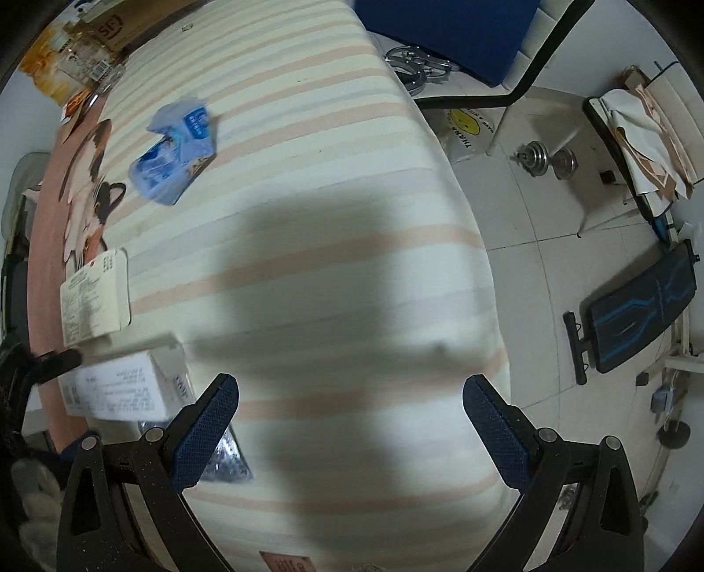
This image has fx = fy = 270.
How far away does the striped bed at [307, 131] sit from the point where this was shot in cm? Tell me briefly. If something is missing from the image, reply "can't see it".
It's roughly 16.1 cm from the lens.
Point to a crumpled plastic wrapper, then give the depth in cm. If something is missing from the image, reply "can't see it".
[175, 154], 15.0 cm
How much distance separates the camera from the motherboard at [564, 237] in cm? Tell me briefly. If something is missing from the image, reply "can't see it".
can't see it
